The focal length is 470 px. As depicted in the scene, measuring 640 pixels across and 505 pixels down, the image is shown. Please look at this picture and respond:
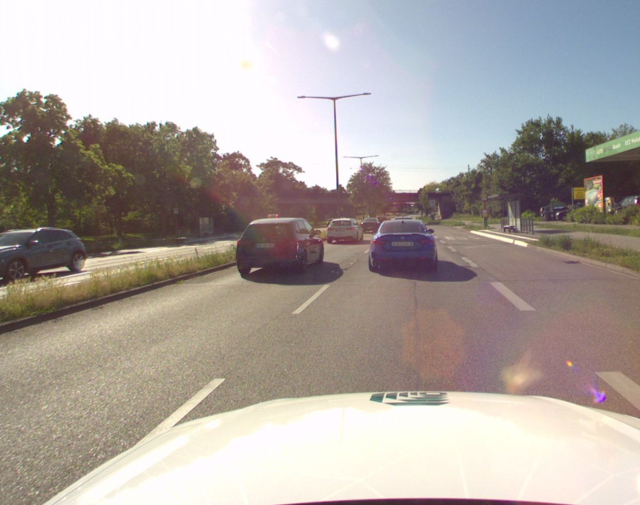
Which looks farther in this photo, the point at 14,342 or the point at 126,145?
the point at 126,145

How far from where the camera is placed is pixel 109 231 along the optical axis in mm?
65118

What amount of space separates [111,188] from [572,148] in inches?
1967

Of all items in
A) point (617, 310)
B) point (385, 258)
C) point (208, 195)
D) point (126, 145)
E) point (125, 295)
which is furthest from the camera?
point (208, 195)

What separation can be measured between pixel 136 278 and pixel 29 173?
28.0 m

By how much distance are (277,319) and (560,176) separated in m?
55.7

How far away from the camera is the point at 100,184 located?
37.4 metres

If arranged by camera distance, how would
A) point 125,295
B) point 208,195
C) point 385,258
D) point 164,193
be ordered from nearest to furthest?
point 125,295 < point 385,258 < point 164,193 < point 208,195

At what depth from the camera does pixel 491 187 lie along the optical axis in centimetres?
6860

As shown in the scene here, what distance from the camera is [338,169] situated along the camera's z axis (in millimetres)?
40992

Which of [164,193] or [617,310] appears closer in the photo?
[617,310]

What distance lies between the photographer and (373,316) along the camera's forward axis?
733cm

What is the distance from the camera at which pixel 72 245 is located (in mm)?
18151

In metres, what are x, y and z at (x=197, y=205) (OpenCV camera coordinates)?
(-14.36, -5.80, 60.97)

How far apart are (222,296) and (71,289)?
2.52 m

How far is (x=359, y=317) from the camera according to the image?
24.0 ft

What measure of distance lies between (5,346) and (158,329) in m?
1.69

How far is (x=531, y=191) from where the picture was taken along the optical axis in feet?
181

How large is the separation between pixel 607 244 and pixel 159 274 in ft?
46.4

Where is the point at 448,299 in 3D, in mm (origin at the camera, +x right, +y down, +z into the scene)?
(2377, 853, 8381)

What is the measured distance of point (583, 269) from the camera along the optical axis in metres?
11.7

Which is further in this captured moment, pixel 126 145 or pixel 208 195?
pixel 208 195

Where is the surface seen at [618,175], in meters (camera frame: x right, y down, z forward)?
(34.55, -8.64, 48.89)
